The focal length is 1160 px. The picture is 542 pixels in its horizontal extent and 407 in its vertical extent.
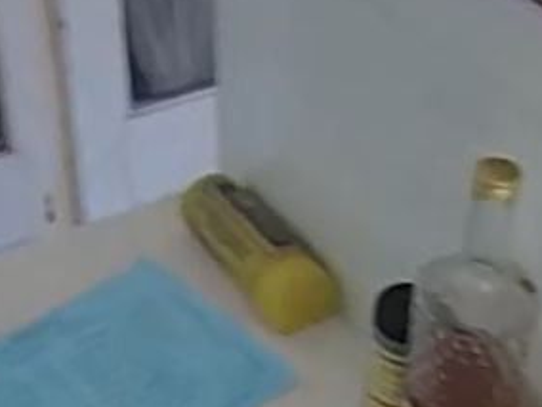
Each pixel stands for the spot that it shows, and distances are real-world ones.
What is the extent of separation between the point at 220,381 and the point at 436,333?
0.241 meters

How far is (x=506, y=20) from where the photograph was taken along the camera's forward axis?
2.334ft

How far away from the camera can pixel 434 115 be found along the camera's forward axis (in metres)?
0.838

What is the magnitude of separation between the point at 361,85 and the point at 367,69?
0.051 feet

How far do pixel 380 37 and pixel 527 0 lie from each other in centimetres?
18.5

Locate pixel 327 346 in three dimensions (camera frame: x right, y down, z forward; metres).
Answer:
(0.046, 0.118, 0.953)

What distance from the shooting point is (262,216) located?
3.443 feet

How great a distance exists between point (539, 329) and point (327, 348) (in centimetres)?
23.6

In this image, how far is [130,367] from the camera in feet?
3.072

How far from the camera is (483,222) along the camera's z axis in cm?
78.2

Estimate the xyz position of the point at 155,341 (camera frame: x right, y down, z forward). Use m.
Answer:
(-0.096, 0.114, 0.955)

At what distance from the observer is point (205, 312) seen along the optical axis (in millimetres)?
989

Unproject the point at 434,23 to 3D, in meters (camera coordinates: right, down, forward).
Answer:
(0.110, -0.121, 0.788)

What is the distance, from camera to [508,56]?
728 mm

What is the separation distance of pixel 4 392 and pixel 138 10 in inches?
46.73

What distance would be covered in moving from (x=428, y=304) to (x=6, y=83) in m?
1.356

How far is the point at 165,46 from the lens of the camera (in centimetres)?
202.5

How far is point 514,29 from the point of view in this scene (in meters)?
0.708
